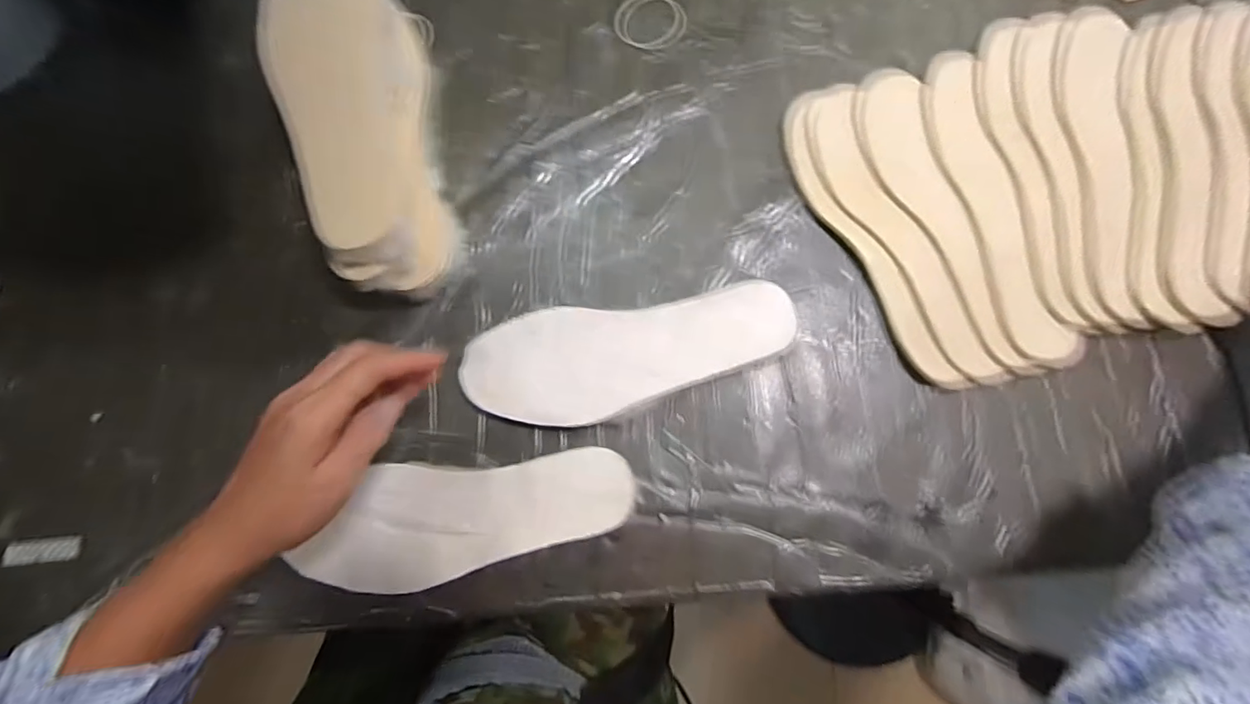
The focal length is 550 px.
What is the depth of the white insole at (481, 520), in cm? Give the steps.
Endpoints: (283, 554), (621, 525)
True size ≈ 25.0 cm
Apparent size = √((621 − 283)² + (554 − 525)²) = 339 px
Depth = focal length × true size / apparent size = 550 × 25.0 / 339 = 40.6 cm
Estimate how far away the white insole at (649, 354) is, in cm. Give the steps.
Endpoints: (458, 381), (796, 334)
True size ≈ 26.2 cm
Apparent size = √((796 − 458)² + (381 − 334)²) = 341 px
Depth = focal length × true size / apparent size = 550 × 26.2 / 341 = 42.3 cm
